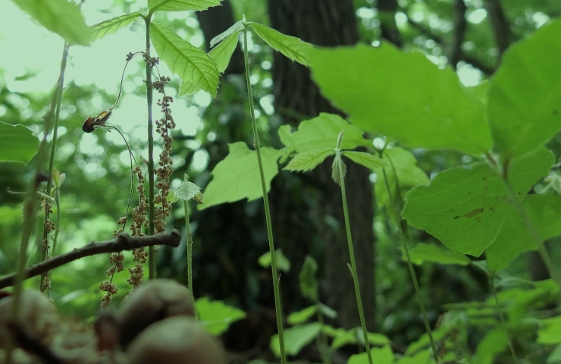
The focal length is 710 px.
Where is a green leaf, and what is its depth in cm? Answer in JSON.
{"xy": [401, 97], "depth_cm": 21.2}
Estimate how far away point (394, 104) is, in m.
0.213
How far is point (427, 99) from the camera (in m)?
0.216
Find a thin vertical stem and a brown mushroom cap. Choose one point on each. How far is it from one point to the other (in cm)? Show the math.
Thin vertical stem: pixel (151, 153), depth ≈ 26.4 cm
Brown mushroom cap: pixel (152, 307), depth ≈ 18.8 cm
Gap across the image ≈ 4.6 cm
Depth gap = 26.4 - 18.8 = 7.6 cm
Straight-line distance = √(gap across the image² + depth gap²) = √(4.6² + 7.6²) = 8.9 cm
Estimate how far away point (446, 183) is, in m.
0.272
